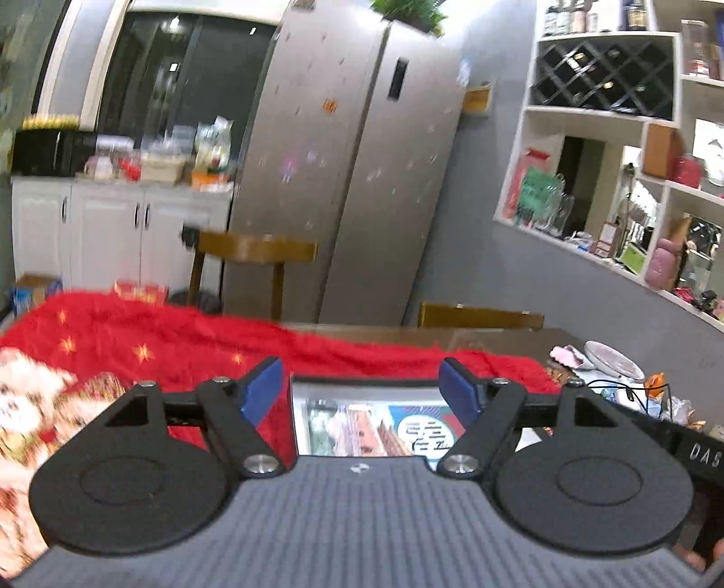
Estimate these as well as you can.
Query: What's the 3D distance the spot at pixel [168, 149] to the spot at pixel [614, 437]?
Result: 74.1in.
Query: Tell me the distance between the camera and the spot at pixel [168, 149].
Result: 56.4in.
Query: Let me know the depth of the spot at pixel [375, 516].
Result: 1.8in.
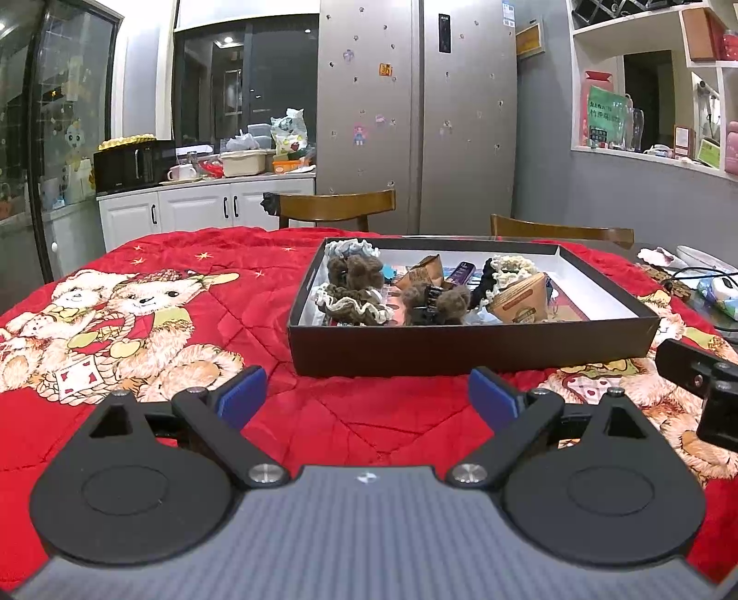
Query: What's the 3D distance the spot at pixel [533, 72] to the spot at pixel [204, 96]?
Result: 80.0in.
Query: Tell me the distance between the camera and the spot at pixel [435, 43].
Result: 48.0in.
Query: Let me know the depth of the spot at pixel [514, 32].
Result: 48.0in.
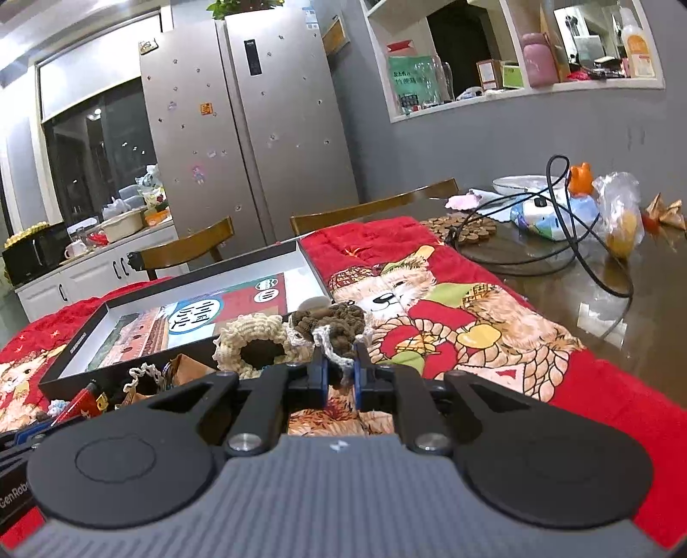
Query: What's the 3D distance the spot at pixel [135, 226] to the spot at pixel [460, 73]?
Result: 107.1in.
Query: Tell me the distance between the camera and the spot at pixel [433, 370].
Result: 8.1in.
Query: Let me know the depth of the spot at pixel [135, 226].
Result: 66.8in.
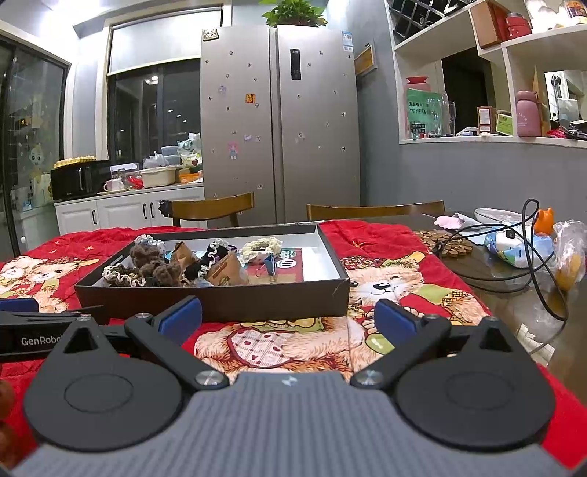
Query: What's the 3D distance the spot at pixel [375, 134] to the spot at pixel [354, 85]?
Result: 13.4in.
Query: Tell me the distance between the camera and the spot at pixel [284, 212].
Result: 62.6in.
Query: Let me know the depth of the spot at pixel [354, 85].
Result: 58.2in.
